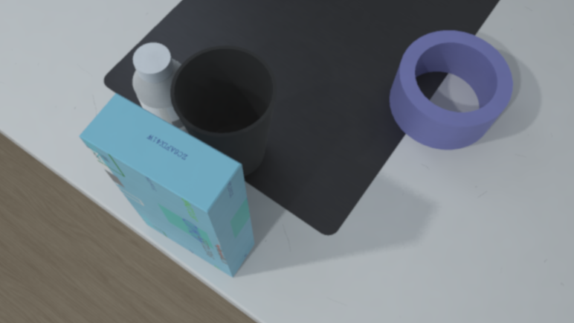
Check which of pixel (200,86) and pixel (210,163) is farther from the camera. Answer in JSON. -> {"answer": "pixel (200,86)"}
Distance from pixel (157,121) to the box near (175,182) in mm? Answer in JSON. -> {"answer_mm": 42}
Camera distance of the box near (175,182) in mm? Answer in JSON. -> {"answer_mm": 299}
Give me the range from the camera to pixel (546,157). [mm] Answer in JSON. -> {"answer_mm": 504}
